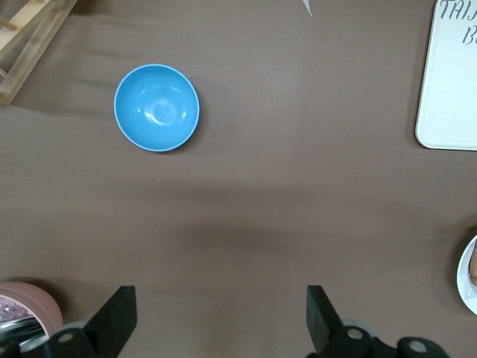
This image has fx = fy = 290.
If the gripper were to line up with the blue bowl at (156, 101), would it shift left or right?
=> left
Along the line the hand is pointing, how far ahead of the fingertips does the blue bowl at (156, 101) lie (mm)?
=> approximately 342 millimeters
